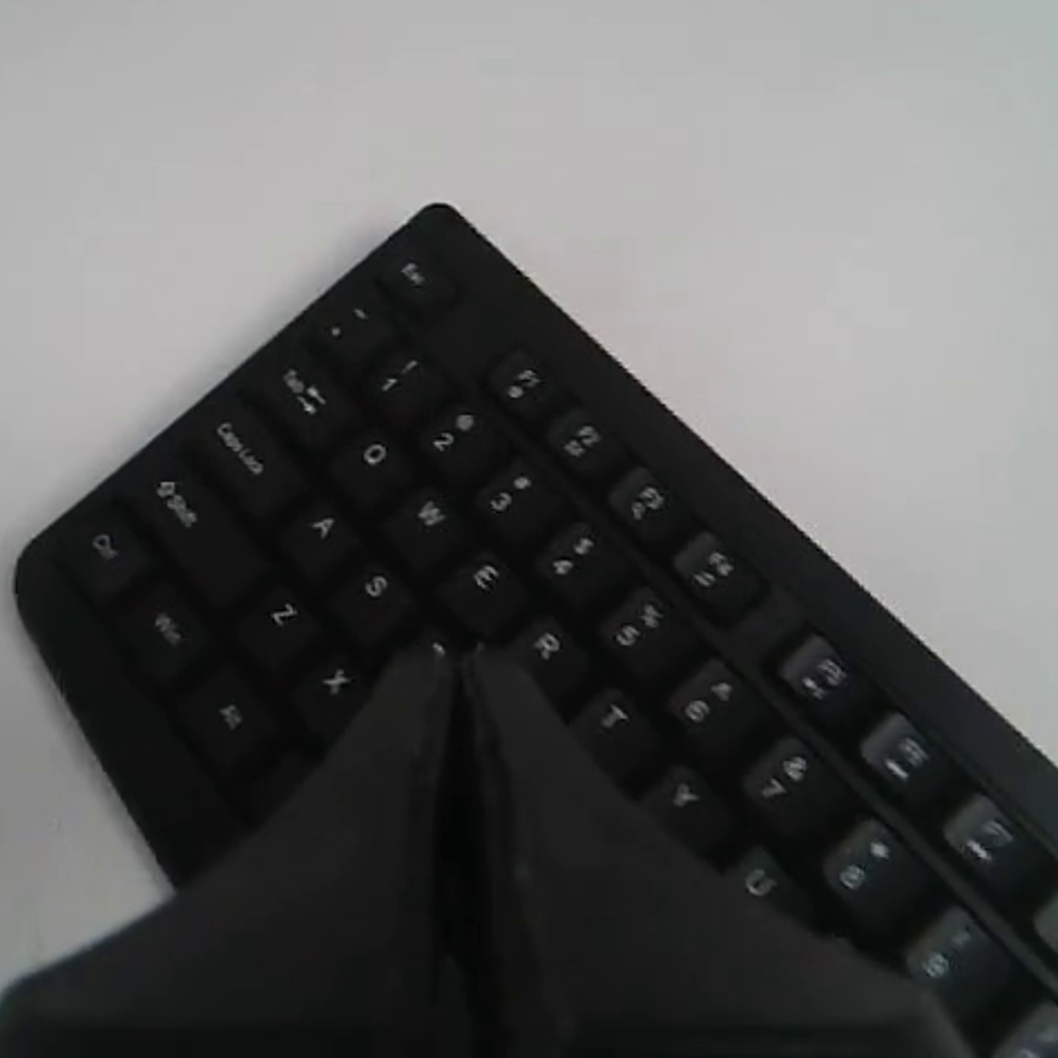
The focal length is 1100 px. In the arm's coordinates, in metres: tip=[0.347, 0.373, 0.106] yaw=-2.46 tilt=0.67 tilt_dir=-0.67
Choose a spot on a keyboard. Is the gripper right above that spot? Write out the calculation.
Keyboard: at (429, 467)
Spot straight below the gripper: (530, 797)
Gap right in the picture: about -0.021 m
Gap up in the picture: about 0.070 m
Picture right, in the arm's axes = (cos(yaw), sin(yaw)) = (cos(-2.46), sin(-2.46)) = (-0.777, -0.630)
Picture up, in the arm's axes = (-sin(yaw), cos(yaw)) = (0.630, -0.777)
Move = gap right * picture right + gap up * picture up = -0.021 * (-0.777, -0.630) + 0.070 * (0.630, -0.777) = (0.060, -0.041) m
Goal = tip + move = (0.347, 0.373) + (0.060, -0.041) = (0.407, 0.332) m
Distance to move = sqrt(0.060^2 + (-0.041)^2) = 0.073 m
Lined up (within 0.02 m)? 0.073 >= 0.02, so no
